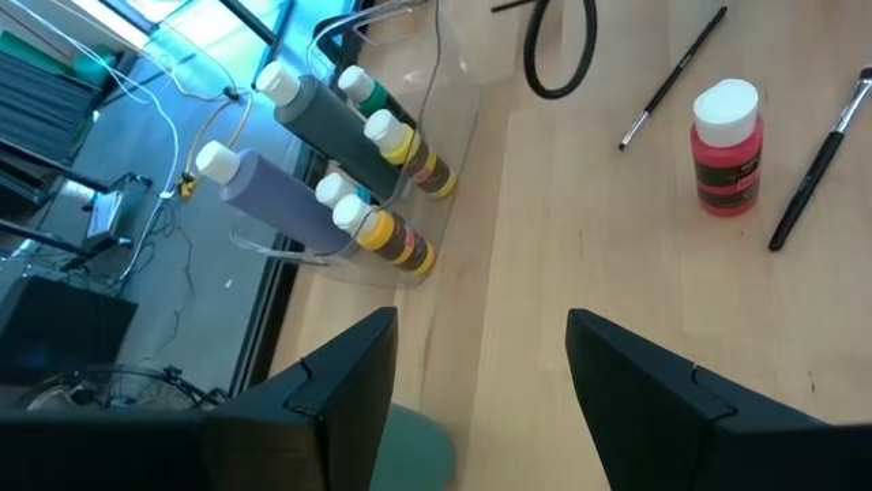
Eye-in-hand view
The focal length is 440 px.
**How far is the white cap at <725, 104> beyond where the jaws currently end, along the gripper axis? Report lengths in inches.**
Approx. 5.1 inches.

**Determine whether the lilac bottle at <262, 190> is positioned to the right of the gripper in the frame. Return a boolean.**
false

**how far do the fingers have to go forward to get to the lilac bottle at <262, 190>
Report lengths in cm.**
Estimated 26.1 centimetres.

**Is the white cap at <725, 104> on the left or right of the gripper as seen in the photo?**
I'd say right.

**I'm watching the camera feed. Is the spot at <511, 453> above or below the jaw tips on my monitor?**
In the picture, the spot at <511, 453> is below the jaw tips.

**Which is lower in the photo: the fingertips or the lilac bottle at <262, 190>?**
The fingertips are lower in the photo.

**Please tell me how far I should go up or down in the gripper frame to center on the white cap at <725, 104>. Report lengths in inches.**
Go 1.9 inches up.

